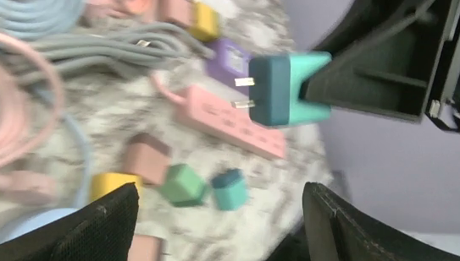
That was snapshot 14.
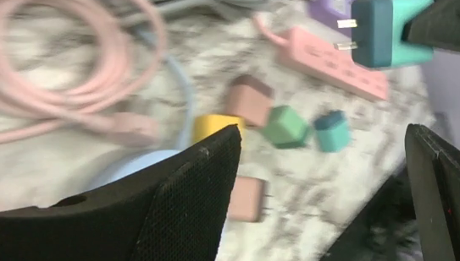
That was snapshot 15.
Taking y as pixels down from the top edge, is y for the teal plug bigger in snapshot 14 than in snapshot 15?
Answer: yes
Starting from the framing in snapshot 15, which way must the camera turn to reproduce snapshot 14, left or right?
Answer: right
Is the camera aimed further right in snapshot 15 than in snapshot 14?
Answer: no
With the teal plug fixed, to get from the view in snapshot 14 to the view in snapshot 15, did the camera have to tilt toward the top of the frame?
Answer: no
